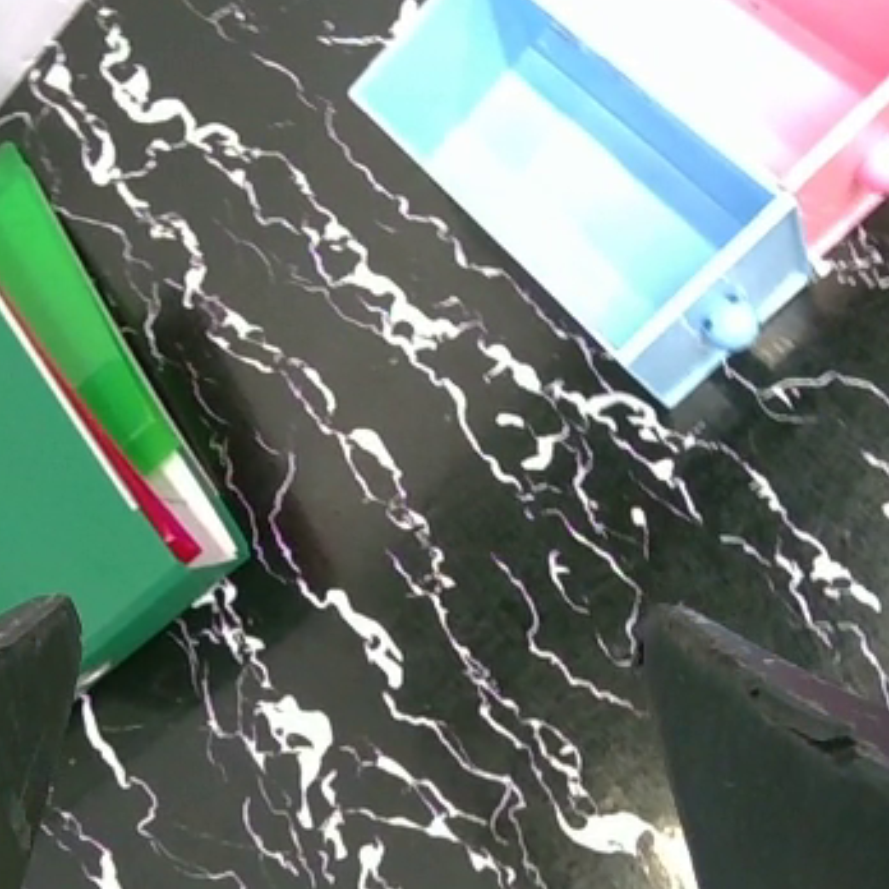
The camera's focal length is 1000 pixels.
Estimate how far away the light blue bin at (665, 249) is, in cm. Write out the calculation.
Real size: about 18.1 cm
Opposite edges: (425, 7), (755, 331)
Apparent size = sqrt((755 - 425)^2 + (331 - 7)^2) = 462 px
Depth = focal length * real size / apparent size = 1000 * 18.1 / 462 = 39.2 cm
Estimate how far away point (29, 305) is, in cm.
53.6
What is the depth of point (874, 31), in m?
0.351
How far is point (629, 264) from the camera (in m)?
0.409
